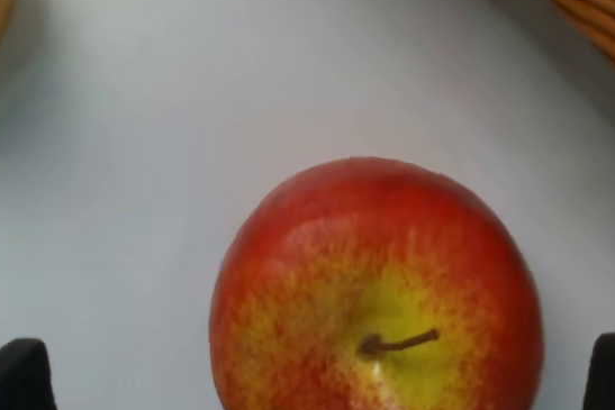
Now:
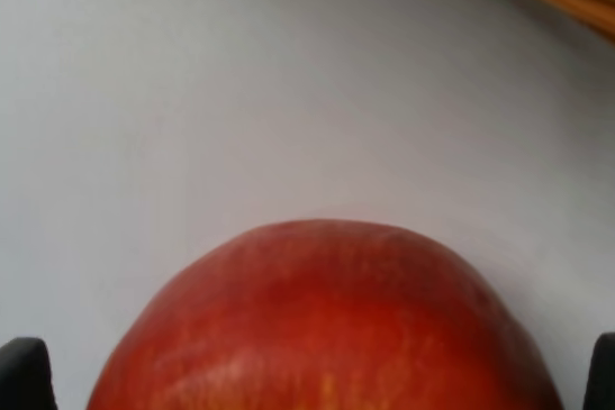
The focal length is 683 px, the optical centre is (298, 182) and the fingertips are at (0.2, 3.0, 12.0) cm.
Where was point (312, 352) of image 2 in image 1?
[404, 215]
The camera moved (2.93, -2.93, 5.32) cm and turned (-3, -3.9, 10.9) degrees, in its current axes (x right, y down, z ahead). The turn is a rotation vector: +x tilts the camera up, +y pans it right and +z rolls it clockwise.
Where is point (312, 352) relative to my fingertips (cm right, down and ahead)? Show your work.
Match in image 1: (404, 215)
Lens distortion: small
Corrected for the turn = (404, 215) rotated by (3, 3.9, -10.9) degrees = (453, 154)
Disparity in y = 154 - 352 = -198 px
Pixels from centre = 154 - 182 = -28 px
Depth = (focal length * move down - pixels from centre * move ahead) / disparity = (683 * (-2.93) - (-28) * 5.32) / (-198) = (-2001.19 - (-148.96)) / (-198) = -1852.23 / (-198) = 9.4 cm
Right of the camera = (x - centre x) * depth / focal length = (312 - 298) * 9.4 / 683 = 0.2 cm
Down from the camera = (y - centre y) * depth / focal length = (352 - 182) * 9.4 / 683 = 2.3 cm
Offset = (right, down, depth) - fingertips = (0.2, 2.3, 9.4) - (0.2, 3.0, 12.0) = (0.0, -0.7, -2.6) cm
Between the fingers? maybe
